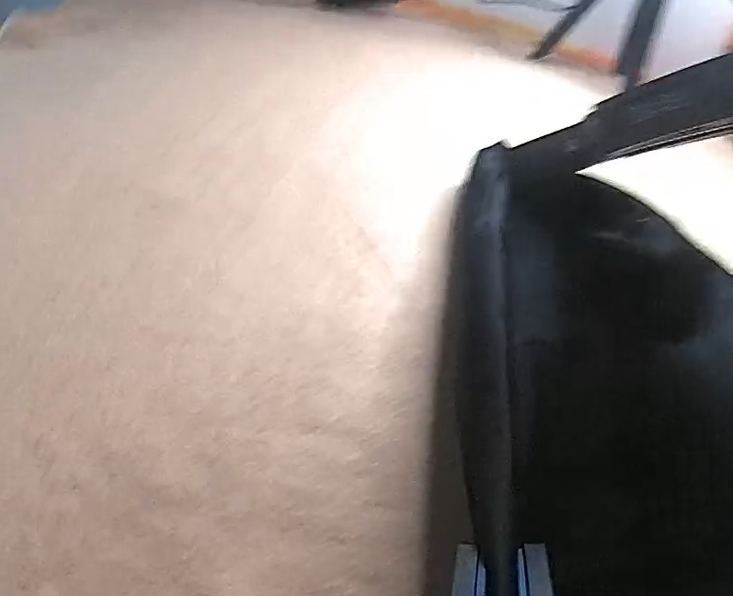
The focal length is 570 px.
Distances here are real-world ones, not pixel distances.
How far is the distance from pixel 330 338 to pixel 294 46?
245mm

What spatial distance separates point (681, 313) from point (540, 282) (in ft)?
0.175

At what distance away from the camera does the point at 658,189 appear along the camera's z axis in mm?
320

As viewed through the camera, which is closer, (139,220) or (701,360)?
(701,360)

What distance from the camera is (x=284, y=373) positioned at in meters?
0.177

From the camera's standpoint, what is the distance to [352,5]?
42.9cm

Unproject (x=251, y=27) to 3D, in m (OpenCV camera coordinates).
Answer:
(-0.090, -0.193, 0.369)

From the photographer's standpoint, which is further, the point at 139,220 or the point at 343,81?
the point at 343,81

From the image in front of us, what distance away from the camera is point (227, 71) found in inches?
12.15

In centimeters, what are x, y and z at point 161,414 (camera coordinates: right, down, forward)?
(-6.2, 3.1, 16.0)

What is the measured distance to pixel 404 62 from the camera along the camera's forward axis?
0.360 meters

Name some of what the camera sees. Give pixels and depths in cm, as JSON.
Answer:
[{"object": "black pants", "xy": [695, 429], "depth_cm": 15.1}, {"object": "peach blanket", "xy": [143, 282], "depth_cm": 19.2}]

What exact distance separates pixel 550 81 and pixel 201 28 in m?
0.257

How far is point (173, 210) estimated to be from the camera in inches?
8.66

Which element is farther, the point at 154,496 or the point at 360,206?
the point at 360,206

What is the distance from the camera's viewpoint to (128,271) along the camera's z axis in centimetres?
19.4

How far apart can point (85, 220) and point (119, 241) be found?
21 mm

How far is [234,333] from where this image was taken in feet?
0.605
